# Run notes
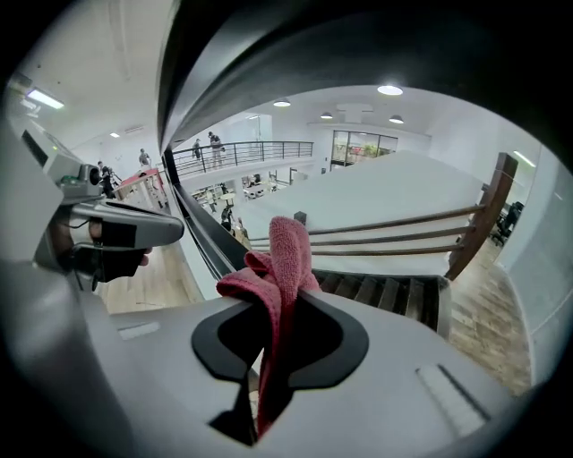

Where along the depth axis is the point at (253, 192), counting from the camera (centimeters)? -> 549 centimetres.
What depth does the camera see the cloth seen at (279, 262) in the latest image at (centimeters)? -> 9 centimetres.
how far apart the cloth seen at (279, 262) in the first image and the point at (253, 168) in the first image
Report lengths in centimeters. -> 513 centimetres.
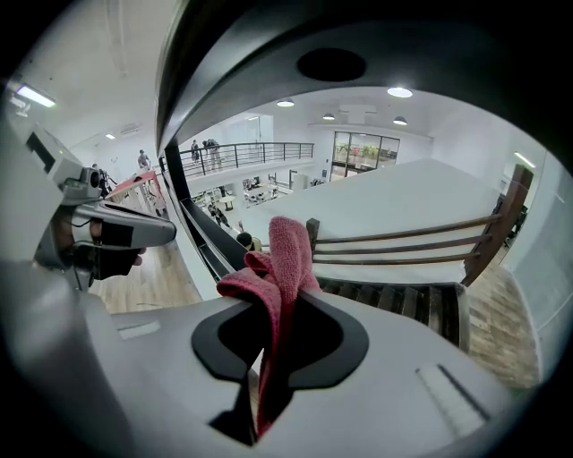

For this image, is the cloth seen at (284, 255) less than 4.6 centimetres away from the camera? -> No.
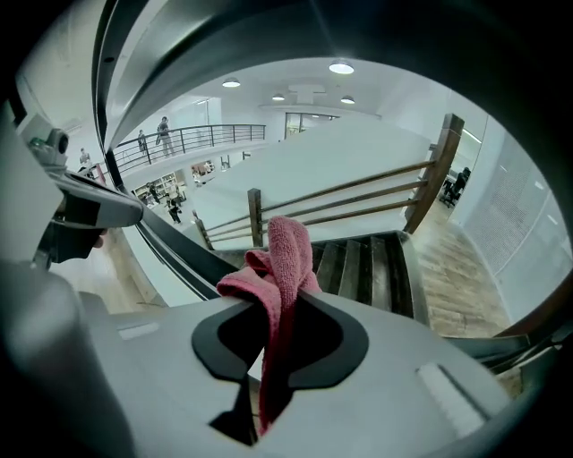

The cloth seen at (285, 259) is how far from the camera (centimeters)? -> 9 centimetres.
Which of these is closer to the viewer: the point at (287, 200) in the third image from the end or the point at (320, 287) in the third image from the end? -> The point at (320, 287) in the third image from the end.
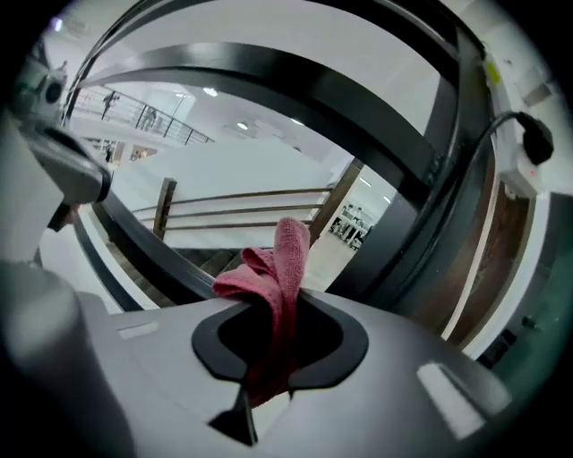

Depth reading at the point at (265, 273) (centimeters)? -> 10 centimetres.
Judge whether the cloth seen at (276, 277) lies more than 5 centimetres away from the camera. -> Yes.
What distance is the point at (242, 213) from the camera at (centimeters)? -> 139 centimetres.
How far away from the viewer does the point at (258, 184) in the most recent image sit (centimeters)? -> 132 centimetres.
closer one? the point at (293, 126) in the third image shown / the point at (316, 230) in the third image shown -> The point at (316, 230) in the third image shown.
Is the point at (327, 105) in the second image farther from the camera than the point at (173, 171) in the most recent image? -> Yes.
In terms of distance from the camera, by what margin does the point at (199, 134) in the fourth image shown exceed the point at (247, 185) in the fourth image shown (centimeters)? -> 325 centimetres.
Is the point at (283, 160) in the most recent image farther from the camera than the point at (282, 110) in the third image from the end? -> No.
